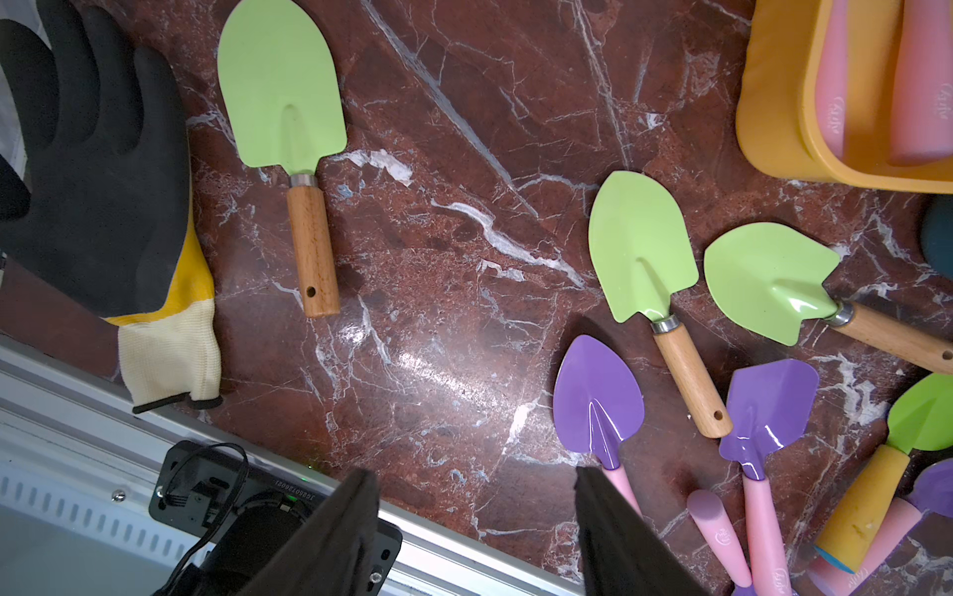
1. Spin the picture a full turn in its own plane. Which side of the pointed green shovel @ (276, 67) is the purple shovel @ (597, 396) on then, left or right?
Right
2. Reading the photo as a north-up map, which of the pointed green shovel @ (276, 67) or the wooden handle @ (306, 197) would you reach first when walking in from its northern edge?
The pointed green shovel
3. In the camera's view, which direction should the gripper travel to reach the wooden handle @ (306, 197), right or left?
Left
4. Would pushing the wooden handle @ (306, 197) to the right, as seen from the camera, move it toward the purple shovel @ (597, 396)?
Yes
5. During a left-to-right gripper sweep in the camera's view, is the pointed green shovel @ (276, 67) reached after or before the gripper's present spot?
Before
